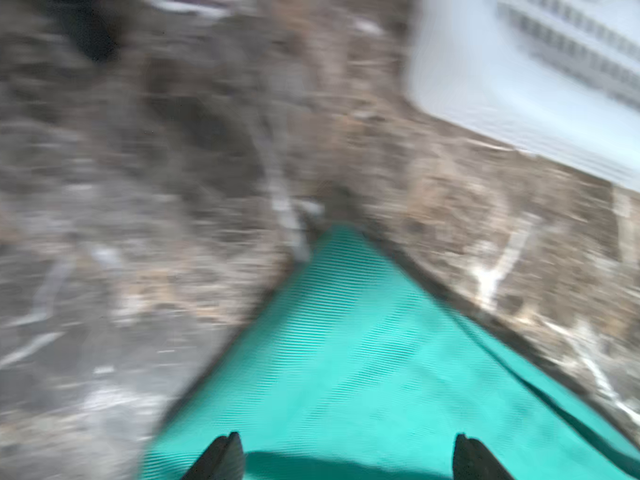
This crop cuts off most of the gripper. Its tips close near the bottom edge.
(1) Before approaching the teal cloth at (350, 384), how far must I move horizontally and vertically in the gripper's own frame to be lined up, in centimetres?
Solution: left by 0.3; down by 4.1
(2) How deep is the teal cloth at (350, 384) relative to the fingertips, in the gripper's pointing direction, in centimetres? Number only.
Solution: 6.7
